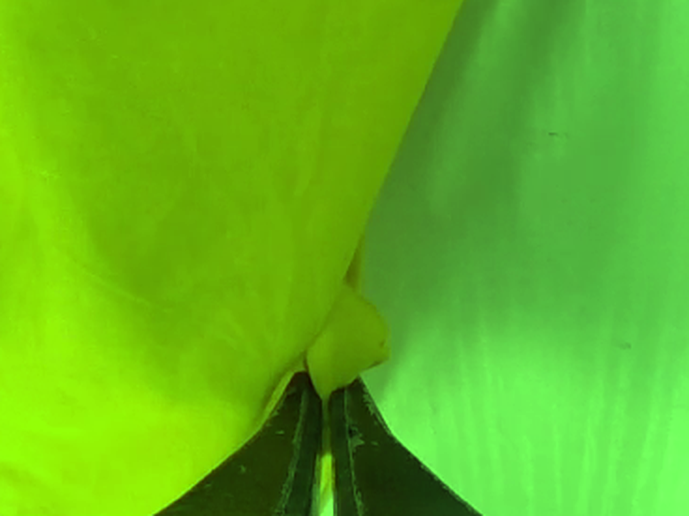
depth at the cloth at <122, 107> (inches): 5
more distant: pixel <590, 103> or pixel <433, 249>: pixel <433, 249>
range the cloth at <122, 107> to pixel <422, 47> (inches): 2
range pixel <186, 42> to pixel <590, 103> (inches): 3
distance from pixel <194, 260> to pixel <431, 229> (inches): 2
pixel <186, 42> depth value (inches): 5
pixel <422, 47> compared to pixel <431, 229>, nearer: pixel <422, 47>
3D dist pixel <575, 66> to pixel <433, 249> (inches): 2
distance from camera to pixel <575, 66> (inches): 5
